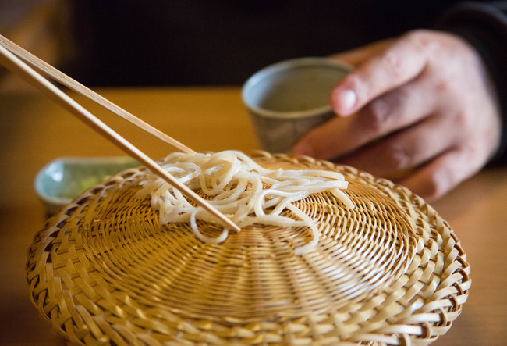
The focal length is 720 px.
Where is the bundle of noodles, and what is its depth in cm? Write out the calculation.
Location: (239, 191)
Endpoints: (140, 183), (349, 199)
Span in pixels = √((349 − 140)² + (199 − 183)²) = 210 px
Actual span ≈ 11.4 cm
Distance = focal length × actual span ÷ span in pixels = 720 × 11.4 ÷ 210 = 39.1 cm
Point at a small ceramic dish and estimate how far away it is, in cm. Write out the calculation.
Location: (76, 177)
Endpoints: (36, 191), (132, 158)
Span in pixels = √((132 − 36)² + (191 − 158)²) = 102 px
Actual span ≈ 7.4 cm
Distance = focal length × actual span ÷ span in pixels = 720 × 7.4 ÷ 102 = 52.2 cm
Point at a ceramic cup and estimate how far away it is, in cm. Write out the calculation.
Location: (291, 99)
Endpoints: (255, 130), (335, 60)
Span in pixels = √((335 − 255)² + (130 − 60)²) = 106 px
Actual span ≈ 7.7 cm
Distance = focal length × actual span ÷ span in pixels = 720 × 7.7 ÷ 106 = 52.3 cm
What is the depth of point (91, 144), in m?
0.591
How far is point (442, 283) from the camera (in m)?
0.363
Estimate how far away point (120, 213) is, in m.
0.396
